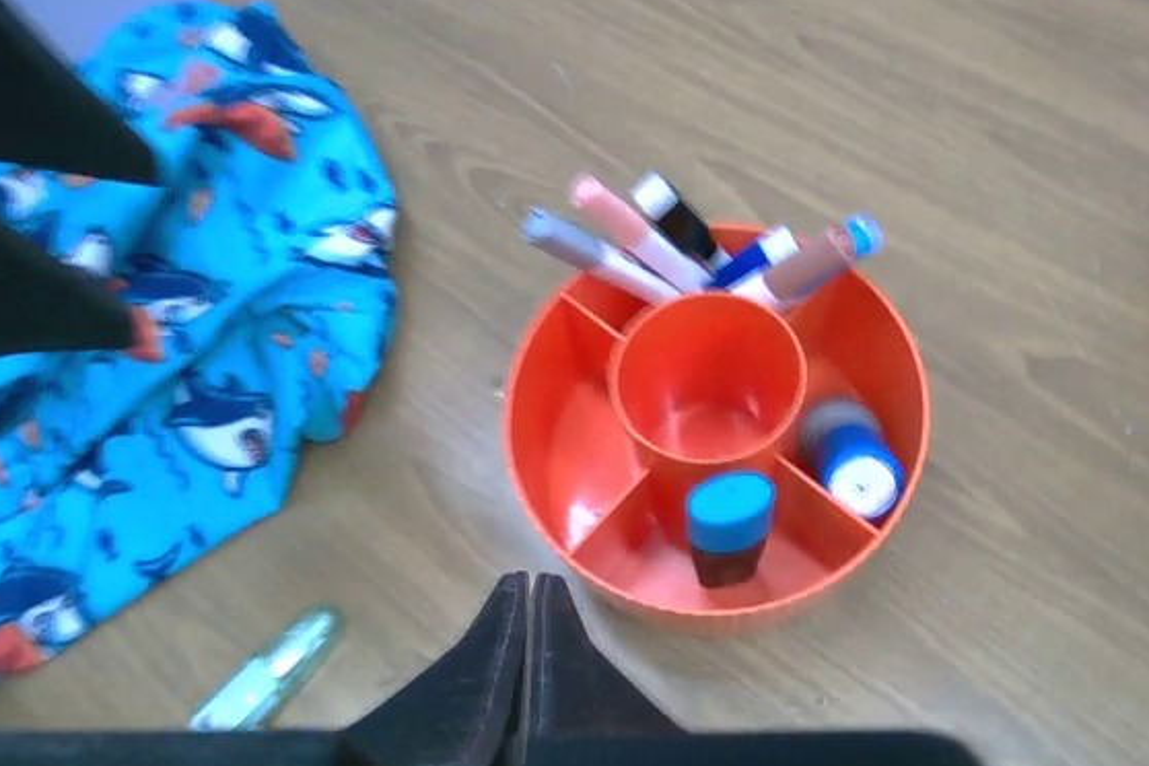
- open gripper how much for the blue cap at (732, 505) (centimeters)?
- 2.4 centimeters
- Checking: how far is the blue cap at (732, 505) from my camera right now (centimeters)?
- 23.4 centimeters
